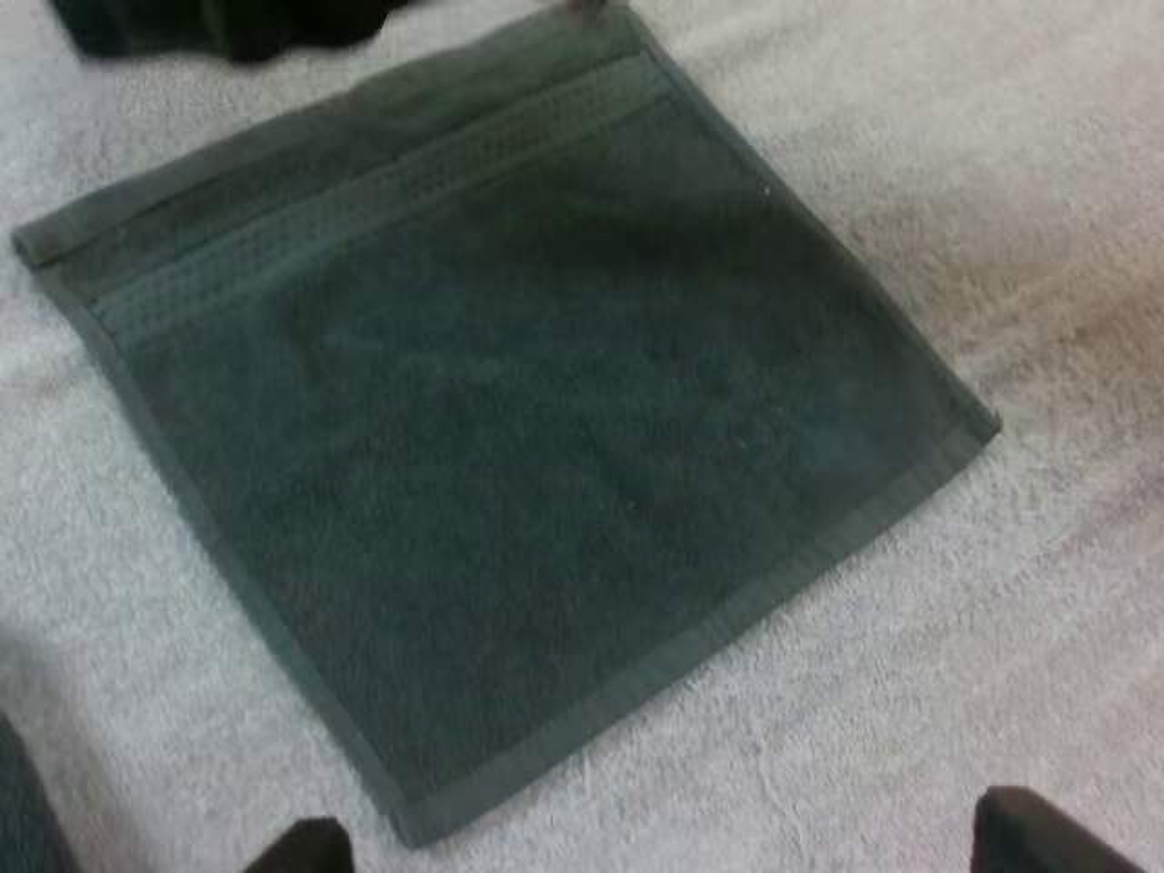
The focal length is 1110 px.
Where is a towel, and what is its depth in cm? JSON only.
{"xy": [526, 439], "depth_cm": 35.3}
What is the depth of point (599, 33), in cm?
43.0
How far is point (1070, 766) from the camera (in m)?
0.339
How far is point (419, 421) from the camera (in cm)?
35.0
